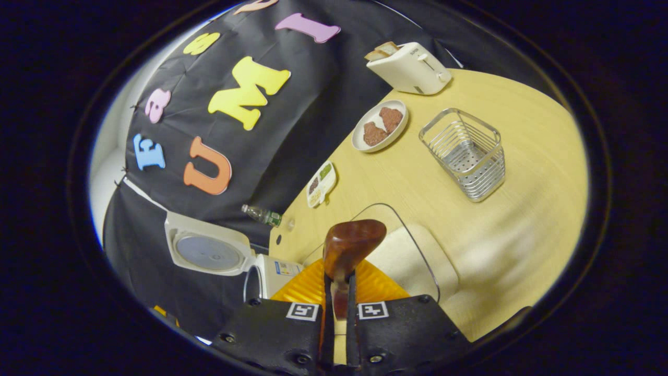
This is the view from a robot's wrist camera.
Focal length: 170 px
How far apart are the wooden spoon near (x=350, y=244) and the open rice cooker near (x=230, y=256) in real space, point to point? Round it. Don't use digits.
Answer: Forty-two centimetres.
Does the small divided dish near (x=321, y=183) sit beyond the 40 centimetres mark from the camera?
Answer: Yes.
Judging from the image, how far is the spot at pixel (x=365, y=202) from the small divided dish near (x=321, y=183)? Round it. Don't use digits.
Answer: Twenty-five centimetres.
